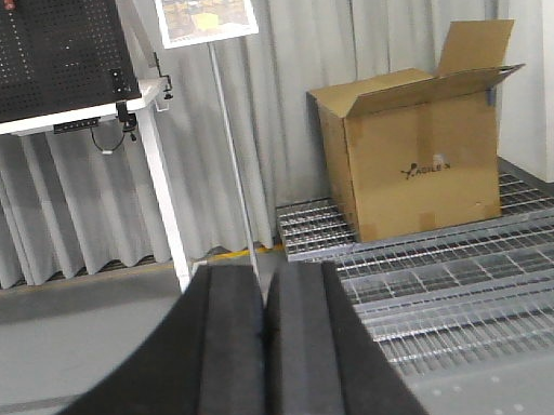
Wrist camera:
Estimate the distance that separates the surface at column 22, row 32 and the surface at column 515, row 398. No need to be exact. From the surface at column 22, row 32 to the surface at column 515, row 398 it is 5 ft.
Next: the surface at column 22, row 32 or the surface at column 86, row 168, which is closer to the camera? Looking at the surface at column 22, row 32 and the surface at column 86, row 168, the camera sits closer to the surface at column 22, row 32.
What is the distance between the camera and the surface at column 189, row 108? No need to be exact. The range from the camera to the surface at column 189, row 108 is 7 ft.
Estimate how far from the lens the surface at column 259, row 228 is. No need to be exact. The range from the camera to the surface at column 259, row 228 is 8 ft.
what depth is the surface at column 385, row 67 at
No need to be exact. In camera coordinates, the surface at column 385, row 67 has a depth of 8 ft.
How far does the camera sit from the surface at column 515, row 398? No need to be exact. From where the picture was taken, the surface at column 515, row 398 is about 5 ft away.
the depth at the surface at column 492, row 29? No need to be exact. The surface at column 492, row 29 is at a depth of 6 ft.
